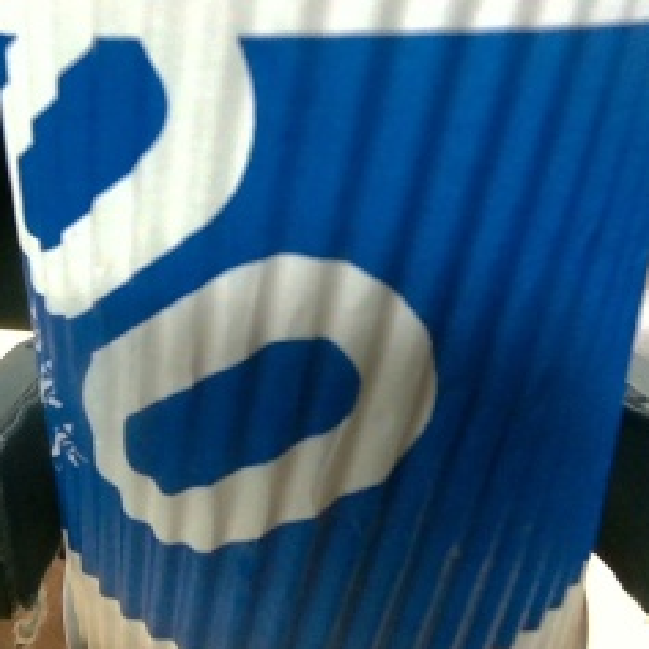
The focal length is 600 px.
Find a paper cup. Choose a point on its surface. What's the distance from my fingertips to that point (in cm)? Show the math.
Where the fingertips would meet: at (308, 362), depth ≈ 11.2 cm
Paper cup: at (338, 184), depth ≈ 4.0 cm
Ahead = object depth − fingertip depth = 4.0 − 11.2 = -7.2 cm
Right of the fingertips ≈ -0.4 cm
Down from the fingertips ≈ -1.6 cm
Distance = √(ahead² + right² + down²) = √((-7.2)² + (-0.4)² + (-1.6)²) = 7.4 cm
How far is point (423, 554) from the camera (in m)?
0.053
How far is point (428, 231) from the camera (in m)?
0.041
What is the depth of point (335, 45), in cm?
3.7
